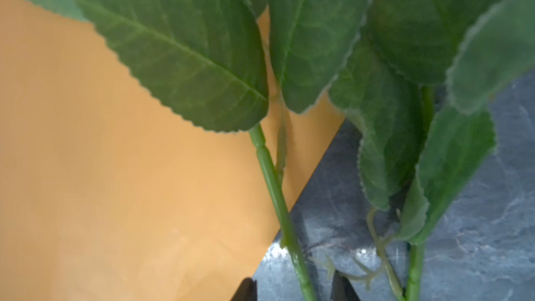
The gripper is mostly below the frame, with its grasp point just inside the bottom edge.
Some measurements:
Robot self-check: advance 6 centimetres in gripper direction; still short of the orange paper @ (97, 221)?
No.
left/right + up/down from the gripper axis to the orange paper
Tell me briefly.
Move 8.7 centimetres to the left and 0.6 centimetres up.
